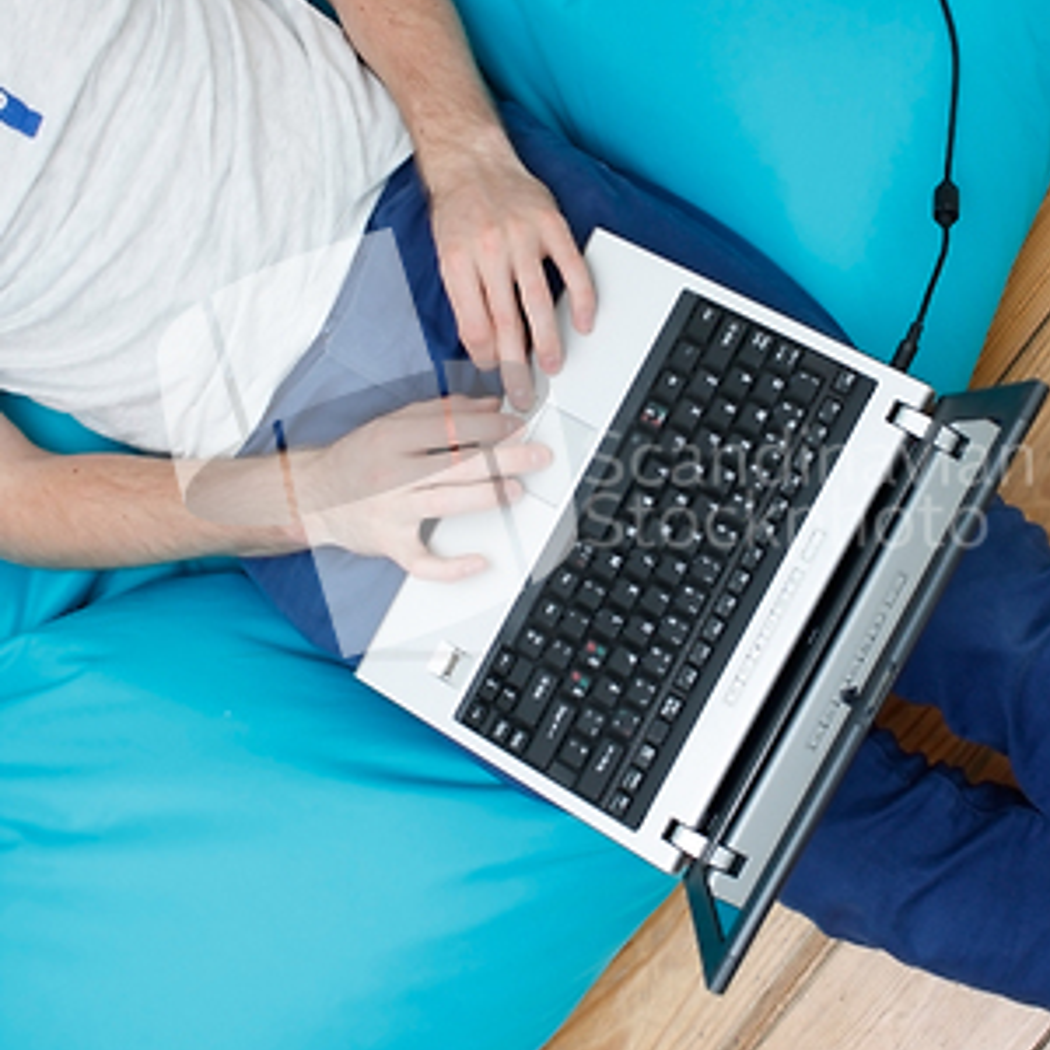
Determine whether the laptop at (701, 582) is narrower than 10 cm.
no

